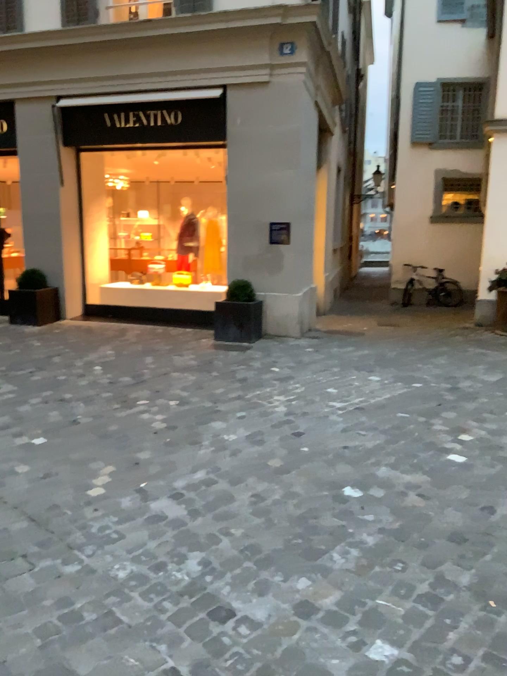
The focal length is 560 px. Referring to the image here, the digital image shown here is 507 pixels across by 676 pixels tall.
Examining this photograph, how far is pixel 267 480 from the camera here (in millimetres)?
3053

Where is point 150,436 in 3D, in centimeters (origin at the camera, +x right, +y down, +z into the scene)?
(-67, 69, 371)

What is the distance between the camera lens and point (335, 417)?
4094mm

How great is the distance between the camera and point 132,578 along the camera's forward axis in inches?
86.4

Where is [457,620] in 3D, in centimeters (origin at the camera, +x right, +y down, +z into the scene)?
(71, 101, 196)

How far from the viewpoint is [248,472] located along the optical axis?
316cm

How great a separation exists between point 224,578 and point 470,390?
336 cm

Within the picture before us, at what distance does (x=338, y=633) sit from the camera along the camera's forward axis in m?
1.90

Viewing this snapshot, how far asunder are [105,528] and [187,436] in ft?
3.92

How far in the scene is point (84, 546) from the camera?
2416mm

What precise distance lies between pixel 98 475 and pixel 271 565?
49.4 inches

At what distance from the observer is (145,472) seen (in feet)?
10.3

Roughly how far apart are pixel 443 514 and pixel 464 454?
83 cm

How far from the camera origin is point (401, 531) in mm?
2535

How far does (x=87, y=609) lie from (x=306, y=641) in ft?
2.57

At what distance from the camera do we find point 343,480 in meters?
3.05

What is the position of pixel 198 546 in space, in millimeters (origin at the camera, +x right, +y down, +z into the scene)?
(-233, 924, 2414)
